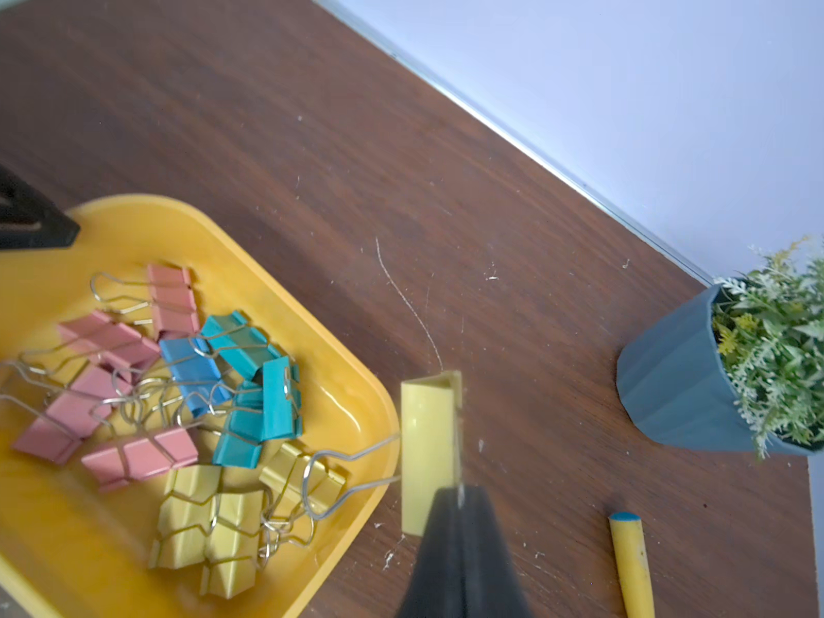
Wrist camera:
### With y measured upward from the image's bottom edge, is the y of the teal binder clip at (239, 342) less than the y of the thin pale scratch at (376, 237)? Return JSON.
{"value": "yes"}

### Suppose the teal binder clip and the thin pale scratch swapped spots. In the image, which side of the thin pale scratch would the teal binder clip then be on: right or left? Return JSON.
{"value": "right"}

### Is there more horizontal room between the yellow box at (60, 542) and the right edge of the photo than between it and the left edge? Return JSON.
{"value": "yes"}

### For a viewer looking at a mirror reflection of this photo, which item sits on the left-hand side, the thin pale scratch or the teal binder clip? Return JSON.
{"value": "the thin pale scratch"}

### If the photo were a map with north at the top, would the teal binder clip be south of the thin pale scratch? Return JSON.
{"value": "yes"}

